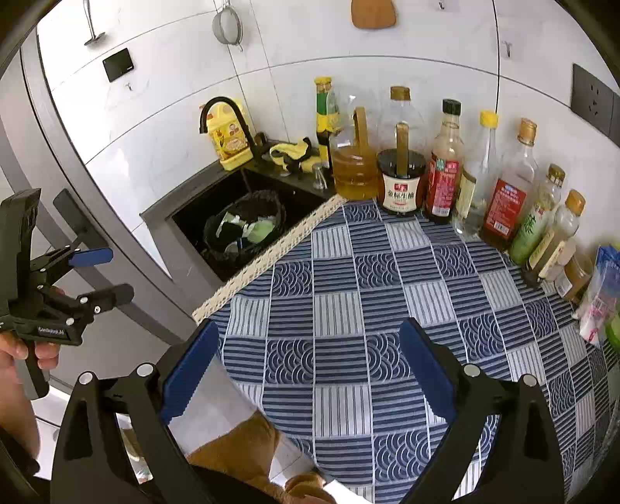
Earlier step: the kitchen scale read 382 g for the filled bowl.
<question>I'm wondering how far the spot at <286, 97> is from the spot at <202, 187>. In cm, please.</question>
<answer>40.7</answer>
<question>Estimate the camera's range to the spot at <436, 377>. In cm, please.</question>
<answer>7.1</answer>
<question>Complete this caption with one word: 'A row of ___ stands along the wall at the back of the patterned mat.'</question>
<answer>Bottles</answer>
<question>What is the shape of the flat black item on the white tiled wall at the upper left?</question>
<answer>Roughly square</answer>
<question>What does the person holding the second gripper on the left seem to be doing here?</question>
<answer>Using grippers for a kitchen chore</answer>
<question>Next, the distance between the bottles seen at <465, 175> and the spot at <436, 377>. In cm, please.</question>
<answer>37.9</answer>
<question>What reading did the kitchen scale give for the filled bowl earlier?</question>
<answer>382 g</answer>
